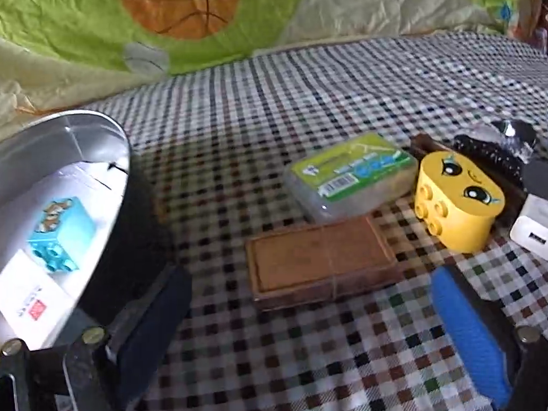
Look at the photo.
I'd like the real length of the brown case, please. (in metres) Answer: About 0.07 meters.
